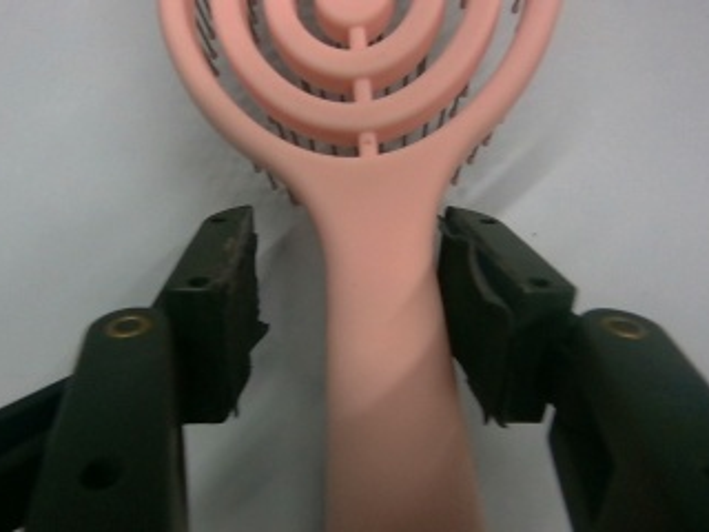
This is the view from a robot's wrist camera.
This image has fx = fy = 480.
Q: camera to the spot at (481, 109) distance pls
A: ~87 millimeters
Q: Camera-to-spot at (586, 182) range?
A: ~120 millimeters
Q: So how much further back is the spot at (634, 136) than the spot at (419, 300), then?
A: ~45 millimeters
